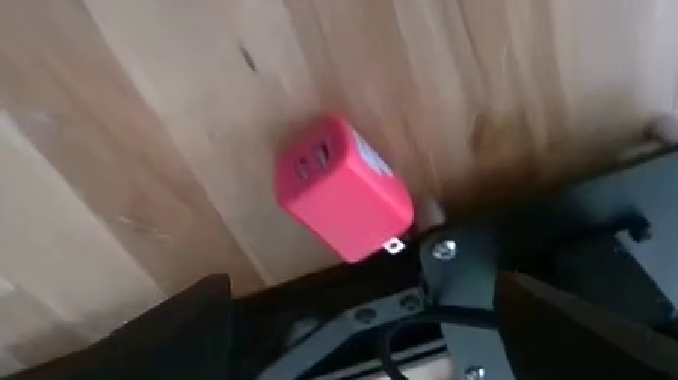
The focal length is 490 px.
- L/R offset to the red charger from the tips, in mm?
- left: 6 mm
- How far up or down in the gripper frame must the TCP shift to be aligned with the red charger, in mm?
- up: 3 mm
